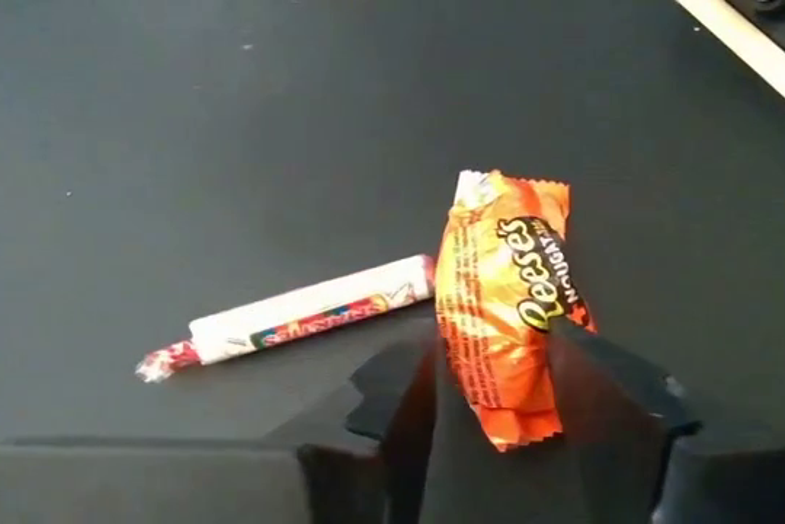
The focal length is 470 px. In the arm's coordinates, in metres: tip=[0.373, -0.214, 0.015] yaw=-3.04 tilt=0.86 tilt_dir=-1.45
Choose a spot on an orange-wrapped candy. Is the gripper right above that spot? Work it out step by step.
Orange-wrapped candy: pixel (503, 297)
Where the gripper would land: (494, 349)
Error right in the picture ≈ 0.002 m
Error up in the picture ≈ 0.011 m
Picture right, in the arm's axes = (cos(yaw), sin(yaw)) = (cos(-3.04), sin(-3.04)) = (-0.995, -0.101)
Picture up, in the arm's axes = (-sin(yaw), cos(yaw)) = (0.101, -0.995)
Move = error right * picture right + error up * picture up = 0.002 * (-0.995, -0.101) + 0.011 * (0.101, -0.995) = (-0.001, -0.011) m
Goal = tip + move = (0.373, -0.214) + (-0.001, -0.011) = (0.372, -0.225) m
Length of the move = sqrt((-0.001)^2 + (-0.011)^2) = 0.011 m
Lined up (within 0.02 m)? 0.011 < 0.02, so yes
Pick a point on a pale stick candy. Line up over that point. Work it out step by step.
Pale stick candy: pixel (308, 319)
Where the gripper would land: (494, 349)
Error right in the picture ≈ -0.048 m
Error up in the picture ≈ 0.013 m
Picture right, in the arm's axes = (cos(yaw), sin(yaw)) = (cos(-3.04), sin(-3.04)) = (-0.995, -0.101)
Picture up, in the arm's axes = (-sin(yaw), cos(yaw)) = (0.101, -0.995)
Move = error right * picture right + error up * picture up = -0.048 * (-0.995, -0.101) + 0.013 * (0.101, -0.995) = (0.049, -0.008) m
Goal = tip + move = (0.373, -0.214) + (0.049, -0.008) = (0.422, -0.222) m
Length of the move = sqrt(0.049^2 + (-0.008)^2) = 0.050 m
Already lined up (within 0.02 m)? 0.050 >= 0.02, so no
